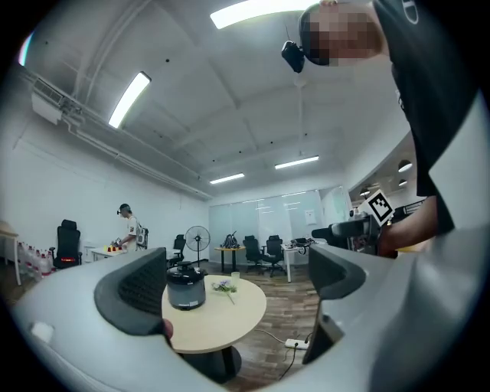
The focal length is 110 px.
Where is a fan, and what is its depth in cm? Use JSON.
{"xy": [197, 237], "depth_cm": 343.6}
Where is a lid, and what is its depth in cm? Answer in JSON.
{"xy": [182, 274], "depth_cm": 57.5}
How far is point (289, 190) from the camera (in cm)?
413.4
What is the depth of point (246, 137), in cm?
332.5
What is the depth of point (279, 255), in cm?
313.5
